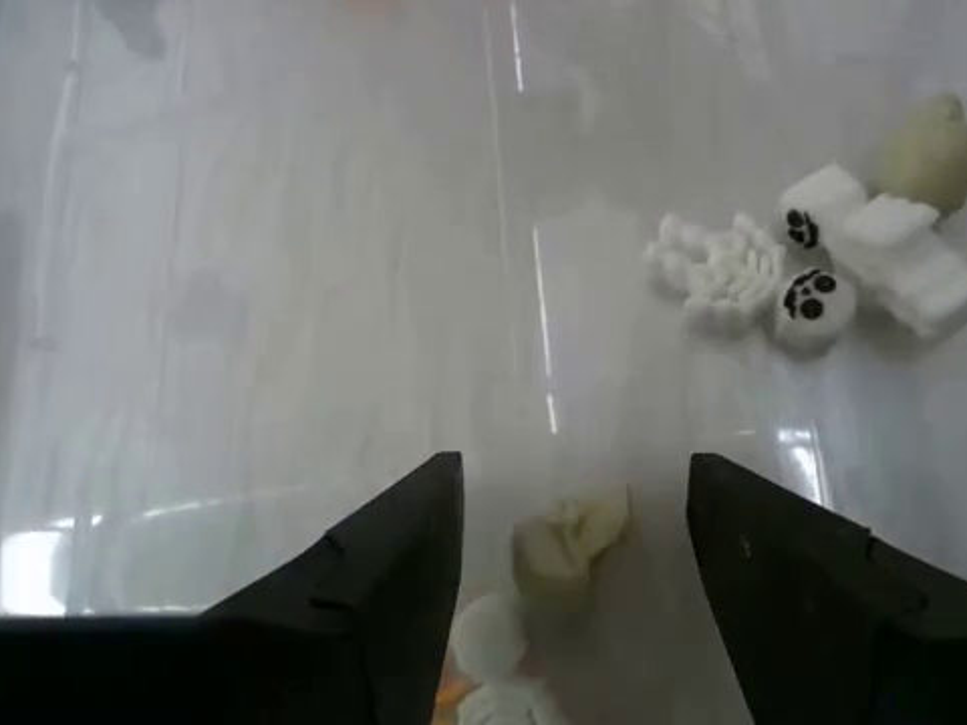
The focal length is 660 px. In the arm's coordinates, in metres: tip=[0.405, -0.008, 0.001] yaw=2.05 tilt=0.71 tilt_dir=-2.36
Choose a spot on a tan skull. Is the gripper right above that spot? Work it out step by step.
Tan skull: pixel (571, 544)
Where the gripper would land: (583, 485)
Error right in the image ≈ -0.002 m
Error up in the image ≈ -0.010 m
Image right, in the arm's axes = (cos(yaw), sin(yaw)) = (cos(2.05), sin(2.05)) = (-0.461, 0.887)
Image up, in the arm's axes = (-sin(yaw), cos(yaw)) = (-0.887, -0.461)
Move = error right · image right + error up · image up = -0.002 · (-0.461, 0.887) + (-0.010) · (-0.887, -0.461) = (0.010, 0.003) m
New position = tip + move = (0.405, -0.008) + (0.010, 0.003) = (0.415, -0.005) m
Length of the move = √(0.010² + 0.003²) = 0.010 m
Lined up (within 0.02 m)? 0.010 < 0.02, so yes
